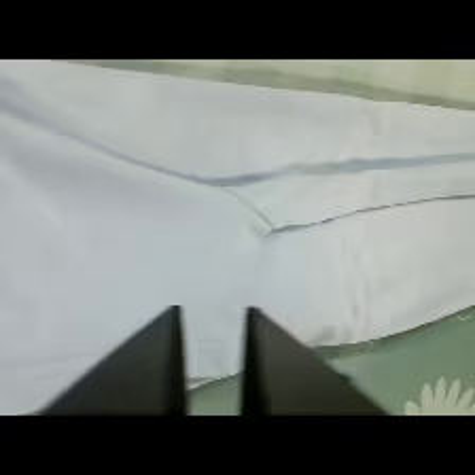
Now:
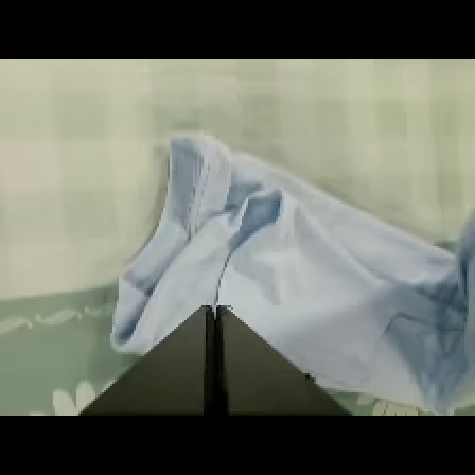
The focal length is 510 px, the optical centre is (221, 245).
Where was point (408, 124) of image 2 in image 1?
out of view
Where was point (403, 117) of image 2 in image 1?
out of view
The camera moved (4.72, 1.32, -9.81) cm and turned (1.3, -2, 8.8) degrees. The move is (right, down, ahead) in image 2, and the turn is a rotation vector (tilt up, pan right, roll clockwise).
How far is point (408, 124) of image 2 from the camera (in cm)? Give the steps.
Same point in image 1: out of view, so can't triangulate
Depth by eye ~ 52.5 cm
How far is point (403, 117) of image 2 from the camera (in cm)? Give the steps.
Same point in image 1: out of view, so can't triangulate
Depth by eye ~ 52.2 cm
